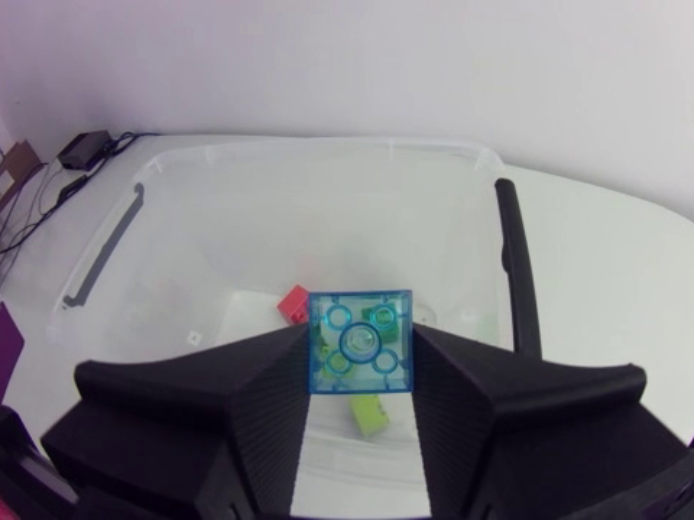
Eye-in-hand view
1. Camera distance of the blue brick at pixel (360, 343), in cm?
about 9.5 centimeters
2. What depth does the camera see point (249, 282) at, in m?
about 0.349 meters
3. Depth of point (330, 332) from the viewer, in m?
about 0.097 meters
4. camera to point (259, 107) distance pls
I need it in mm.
about 524 millimeters
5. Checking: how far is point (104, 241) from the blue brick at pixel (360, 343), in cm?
about 22.7 centimeters
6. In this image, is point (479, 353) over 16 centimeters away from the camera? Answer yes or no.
no
